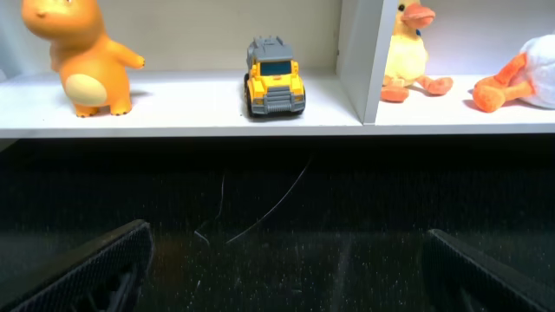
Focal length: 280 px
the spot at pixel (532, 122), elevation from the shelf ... 0.000m
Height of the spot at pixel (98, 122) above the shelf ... 0.000m
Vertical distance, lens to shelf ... 0.144m
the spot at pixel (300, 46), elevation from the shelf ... 0.032m
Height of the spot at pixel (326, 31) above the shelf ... 0.052m
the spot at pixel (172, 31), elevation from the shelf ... 0.059m
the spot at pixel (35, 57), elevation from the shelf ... 0.027m
